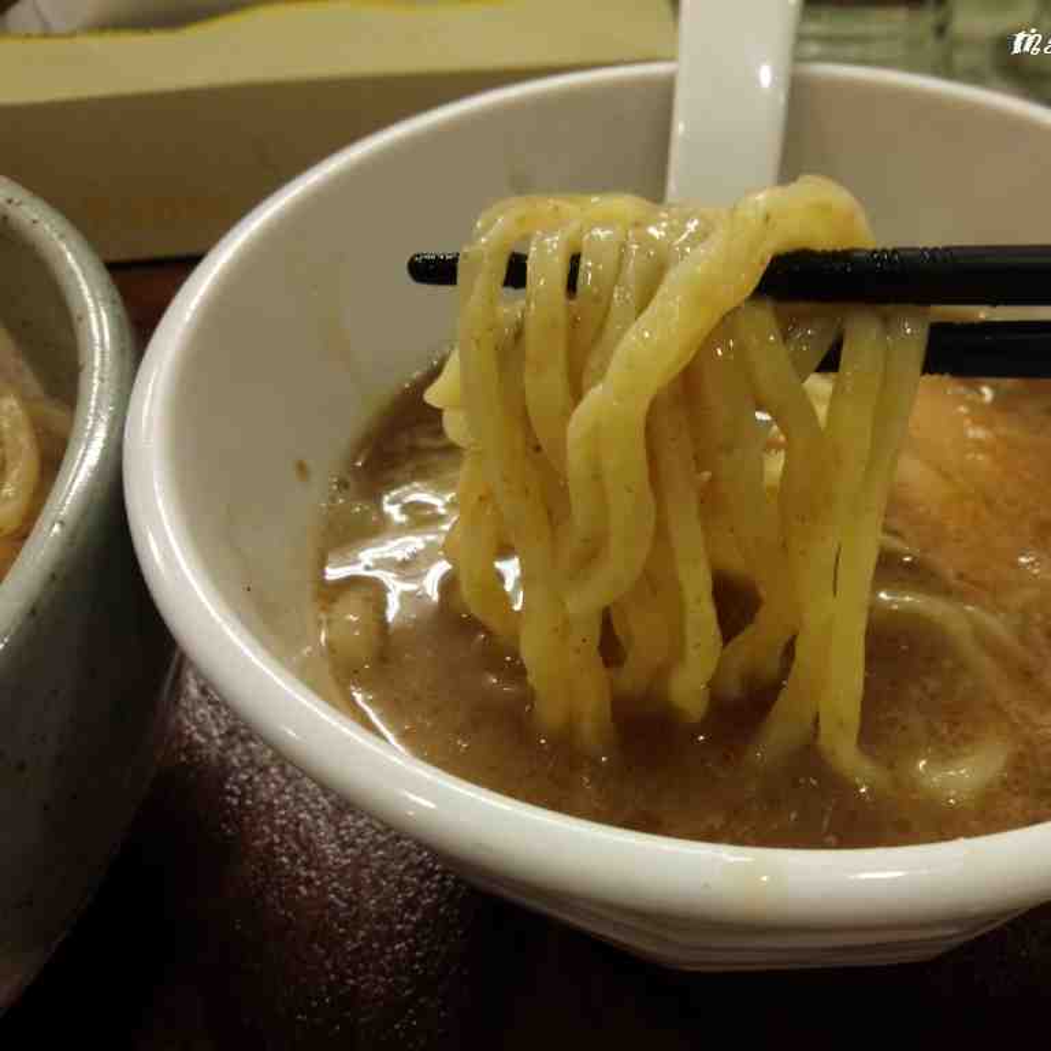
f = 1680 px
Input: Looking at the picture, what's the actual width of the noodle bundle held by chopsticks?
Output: 0.050 metres
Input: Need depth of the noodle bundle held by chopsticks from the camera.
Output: 0.183 metres
